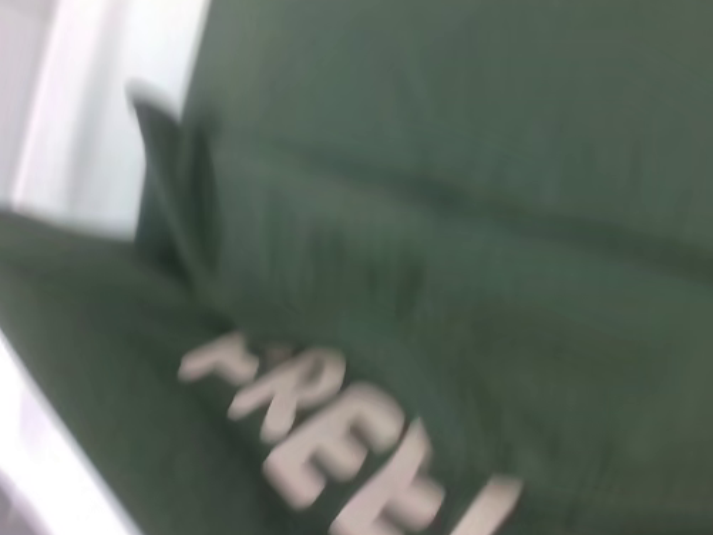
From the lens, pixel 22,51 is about 852 mm away.
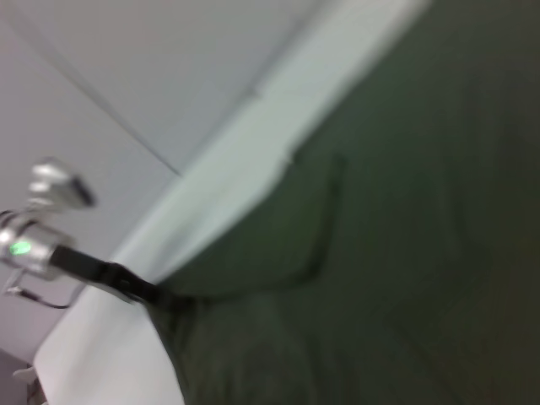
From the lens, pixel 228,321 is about 515 mm away.
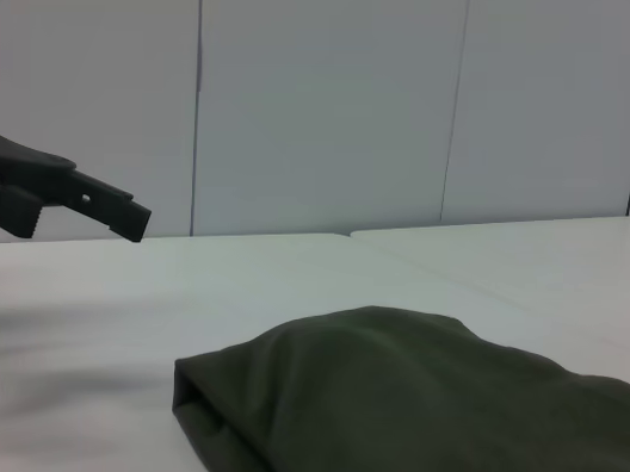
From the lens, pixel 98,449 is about 381 mm away.
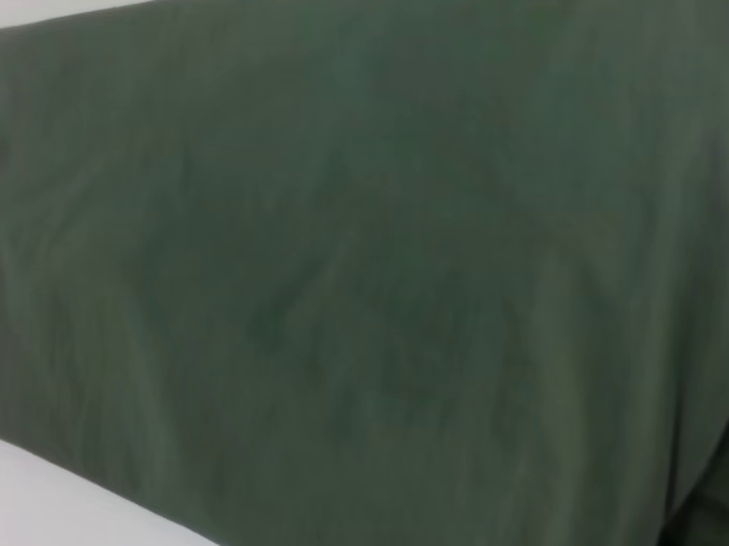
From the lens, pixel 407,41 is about 291 mm away.
